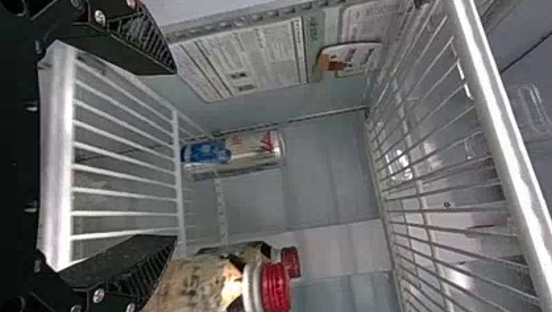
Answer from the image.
the point at column 339, row 186 distance from viewpoint:
50.9 cm
farthest of the point at column 391, row 23 and the point at column 113, row 20:
The point at column 391, row 23
the point at column 268, row 42 depth (from camera):
28.3 cm
the point at column 268, row 42 ↔ the point at column 390, row 87 distance:
16.6 cm
depth diff the point at column 390, row 87 - the point at column 69, row 103:
14.5 cm
the point at column 391, row 23 to the point at column 69, row 103 straight line:
28.6 cm
measured depth of the point at column 339, row 84:
38.9 cm
